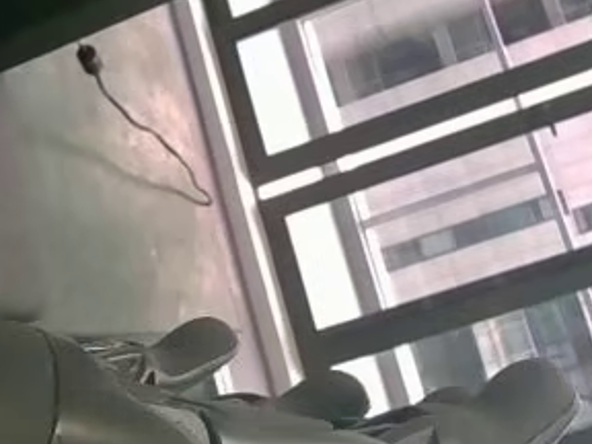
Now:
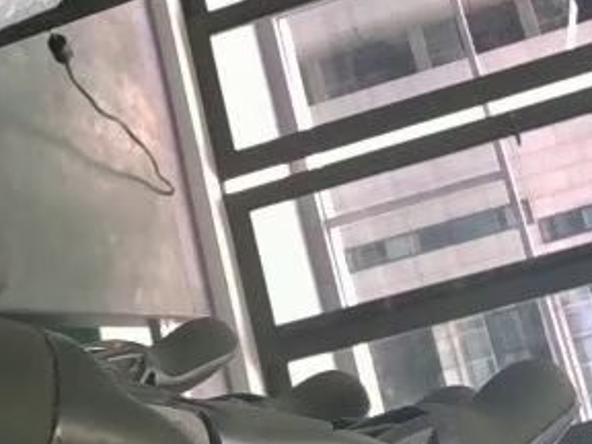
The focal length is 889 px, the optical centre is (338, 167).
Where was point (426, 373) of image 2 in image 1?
[467, 369]
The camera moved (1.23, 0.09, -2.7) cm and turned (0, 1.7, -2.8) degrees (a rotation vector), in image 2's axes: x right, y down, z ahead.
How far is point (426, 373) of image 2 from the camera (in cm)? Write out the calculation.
Same point in image 1: (467, 369)
Lens distortion: small
Without the rotation = (467, 369) rotated by (0, -1.7, 2.8) degrees = (430, 374)
Parallax in x = 430 - 426 = 4 px, too small to triangulate
Depth: about 250.2 cm
